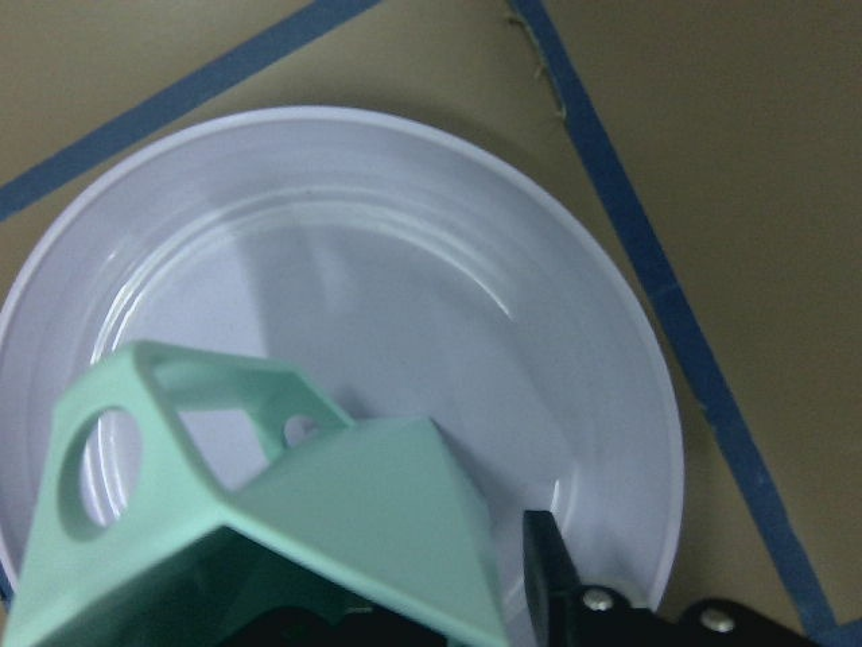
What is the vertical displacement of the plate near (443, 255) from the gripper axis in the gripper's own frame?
7.5 cm up
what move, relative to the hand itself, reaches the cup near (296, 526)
3.2 cm left, 3.6 cm up, 6.6 cm back
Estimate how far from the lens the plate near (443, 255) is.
18.3 cm
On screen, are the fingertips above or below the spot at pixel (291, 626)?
above
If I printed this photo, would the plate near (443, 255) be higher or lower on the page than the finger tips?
higher
